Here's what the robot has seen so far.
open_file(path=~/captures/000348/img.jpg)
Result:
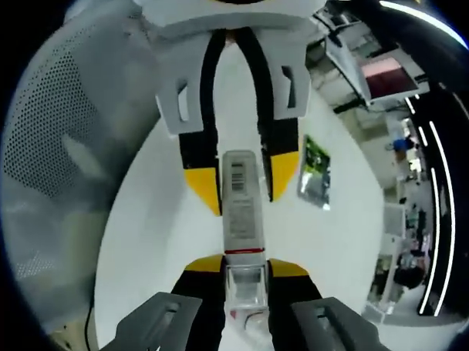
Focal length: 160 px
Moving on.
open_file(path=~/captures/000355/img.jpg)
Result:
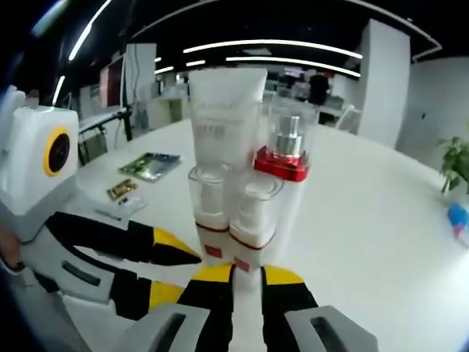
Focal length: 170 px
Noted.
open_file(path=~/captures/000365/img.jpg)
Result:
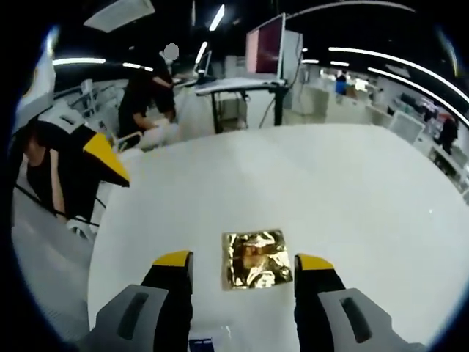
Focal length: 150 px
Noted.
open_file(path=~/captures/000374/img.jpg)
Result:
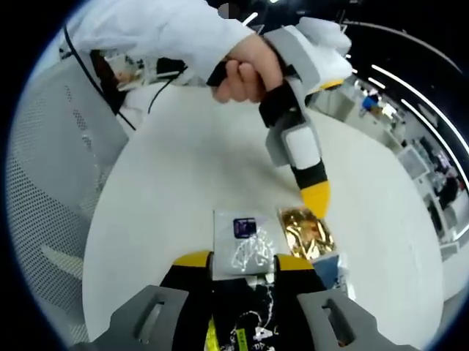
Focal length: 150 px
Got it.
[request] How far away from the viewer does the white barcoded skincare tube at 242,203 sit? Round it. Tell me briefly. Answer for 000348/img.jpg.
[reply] Roughly 4 inches.
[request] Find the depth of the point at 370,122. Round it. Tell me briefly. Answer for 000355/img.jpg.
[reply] I'd estimate 76 inches.
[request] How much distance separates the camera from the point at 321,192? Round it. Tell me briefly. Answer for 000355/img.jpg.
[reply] The point at 321,192 sits about 12 inches away.
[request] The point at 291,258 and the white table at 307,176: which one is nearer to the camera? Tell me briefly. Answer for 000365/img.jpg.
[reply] I'd say the point at 291,258.
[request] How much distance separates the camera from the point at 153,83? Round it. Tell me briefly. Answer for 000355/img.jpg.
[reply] Estimated at 121 inches.
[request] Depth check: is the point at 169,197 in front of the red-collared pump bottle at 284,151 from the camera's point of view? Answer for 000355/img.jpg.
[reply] no
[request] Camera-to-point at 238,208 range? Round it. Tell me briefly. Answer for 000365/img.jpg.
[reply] 8 inches from the camera.
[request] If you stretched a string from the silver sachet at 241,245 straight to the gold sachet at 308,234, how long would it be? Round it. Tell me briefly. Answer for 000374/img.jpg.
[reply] roughly 3 inches
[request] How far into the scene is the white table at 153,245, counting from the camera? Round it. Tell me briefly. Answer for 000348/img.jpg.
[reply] Looks like 7 inches.
